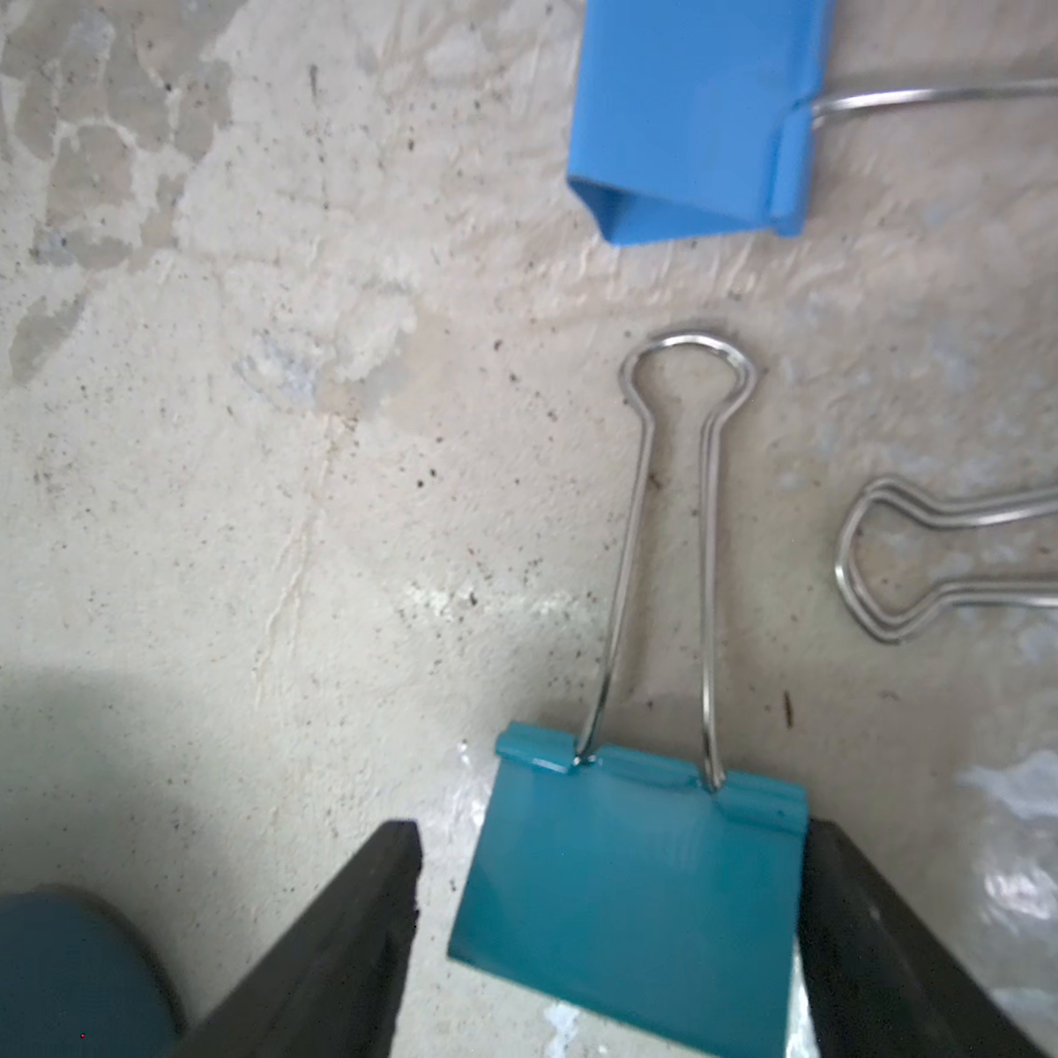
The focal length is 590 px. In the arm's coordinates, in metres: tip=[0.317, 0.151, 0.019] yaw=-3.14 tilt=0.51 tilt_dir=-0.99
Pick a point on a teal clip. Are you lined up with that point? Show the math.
Teal clip: at (631, 897)
Where the gripper would land: (610, 862)
Gap right in the image ~ 0.005 m
Gap up in the image ~ -0.001 m
Image right, in the arm's axes = (cos(yaw), sin(yaw)) = (cos(-3.14), sin(-3.14)) = (-1.000, -0.002)
Image up, in the arm's axes = (-sin(yaw), cos(yaw)) = (0.002, -1.000)
Move = gap right * image right + gap up * image up = 0.005 * (-1.000, -0.002) + (-0.001) * (0.002, -1.000) = (-0.005, 0.001) m
Goal = tip + move = (0.317, 0.151) + (-0.005, 0.001) = (0.312, 0.152) m
Distance to move = sqrt((-0.005)**2 + 0.001**2) = 0.005 m
Lined up (within 0.02 m)? 0.005 < 0.02, so yes
